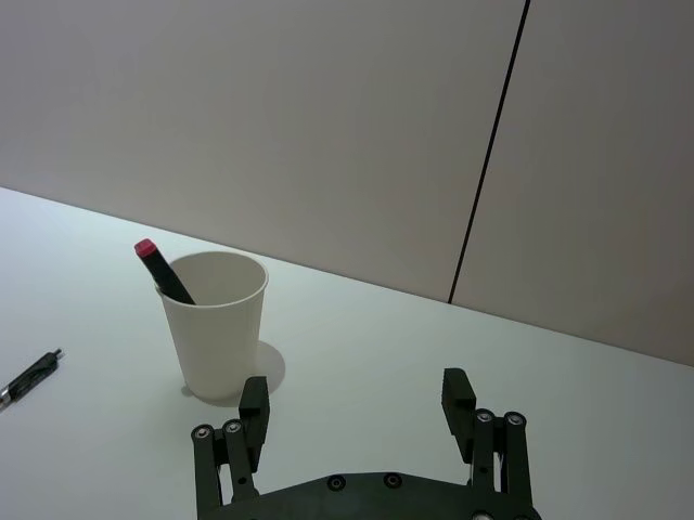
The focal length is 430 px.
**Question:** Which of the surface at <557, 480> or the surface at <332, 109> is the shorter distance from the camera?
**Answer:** surface at <557, 480>

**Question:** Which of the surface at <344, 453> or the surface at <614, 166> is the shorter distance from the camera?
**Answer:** surface at <344, 453>

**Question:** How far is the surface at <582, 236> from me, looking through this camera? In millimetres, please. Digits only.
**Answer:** 461

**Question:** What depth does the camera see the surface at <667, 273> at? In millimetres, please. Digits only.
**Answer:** 448

